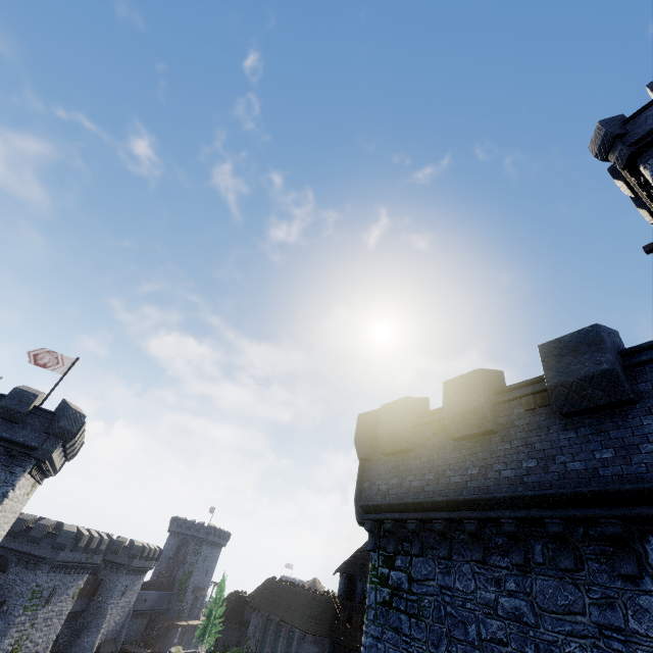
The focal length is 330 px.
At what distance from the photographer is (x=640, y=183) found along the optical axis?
15.9 m

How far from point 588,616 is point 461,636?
2883 mm

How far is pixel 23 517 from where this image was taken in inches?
1436

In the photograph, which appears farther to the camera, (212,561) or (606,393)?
(212,561)

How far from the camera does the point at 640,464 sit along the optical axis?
236 inches

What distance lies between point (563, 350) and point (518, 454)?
2.71 m

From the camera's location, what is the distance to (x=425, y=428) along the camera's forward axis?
10805 millimetres

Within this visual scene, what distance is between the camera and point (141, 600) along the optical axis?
59.4m

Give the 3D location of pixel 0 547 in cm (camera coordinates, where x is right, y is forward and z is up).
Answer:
(-3501, 3506, -2372)

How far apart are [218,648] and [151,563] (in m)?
19.0

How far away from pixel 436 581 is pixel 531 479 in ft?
12.6

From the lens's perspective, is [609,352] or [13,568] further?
[13,568]

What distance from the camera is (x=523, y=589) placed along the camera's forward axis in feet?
22.7

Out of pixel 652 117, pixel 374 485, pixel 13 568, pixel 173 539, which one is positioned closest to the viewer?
pixel 374 485

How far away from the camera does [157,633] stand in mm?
65625

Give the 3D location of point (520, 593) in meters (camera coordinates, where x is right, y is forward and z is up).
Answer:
(4.13, 6.94, -5.67)

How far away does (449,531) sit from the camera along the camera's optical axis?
8828mm

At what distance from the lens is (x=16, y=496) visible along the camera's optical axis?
2061cm

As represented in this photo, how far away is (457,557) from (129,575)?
6515 centimetres

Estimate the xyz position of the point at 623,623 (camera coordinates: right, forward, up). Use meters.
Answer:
(5.06, 5.55, -5.06)

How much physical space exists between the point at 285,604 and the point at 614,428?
47.5 meters

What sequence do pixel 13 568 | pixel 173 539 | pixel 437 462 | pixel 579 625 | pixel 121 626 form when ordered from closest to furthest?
1. pixel 579 625
2. pixel 437 462
3. pixel 13 568
4. pixel 121 626
5. pixel 173 539

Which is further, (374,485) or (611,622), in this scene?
(374,485)
